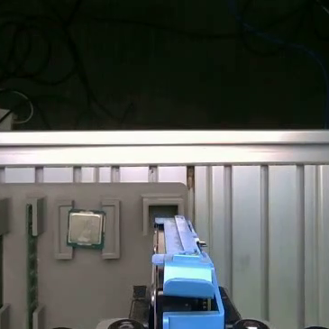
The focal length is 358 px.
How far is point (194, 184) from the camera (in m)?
0.380
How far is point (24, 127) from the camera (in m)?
1.182
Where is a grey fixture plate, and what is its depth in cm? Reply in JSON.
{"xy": [20, 204], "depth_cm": 35.7}
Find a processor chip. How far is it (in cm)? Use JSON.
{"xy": [87, 229], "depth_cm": 35.2}
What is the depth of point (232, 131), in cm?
37.9
